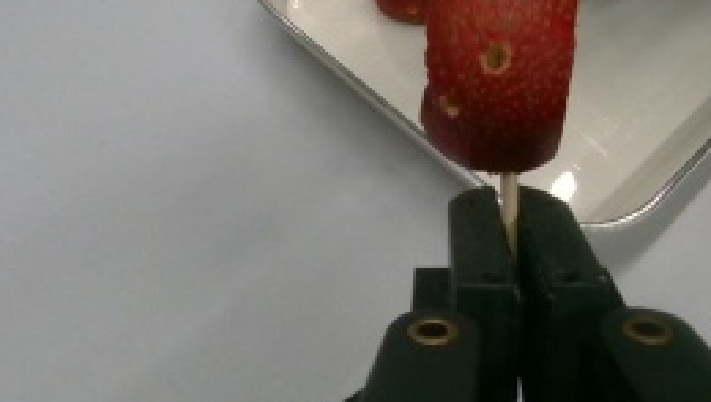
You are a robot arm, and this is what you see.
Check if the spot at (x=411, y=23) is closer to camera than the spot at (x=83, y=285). No
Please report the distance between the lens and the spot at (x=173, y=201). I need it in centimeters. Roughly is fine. 17
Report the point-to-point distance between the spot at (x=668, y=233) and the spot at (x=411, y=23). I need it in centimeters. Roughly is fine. 11
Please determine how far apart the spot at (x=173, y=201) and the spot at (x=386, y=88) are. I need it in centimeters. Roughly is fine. 7
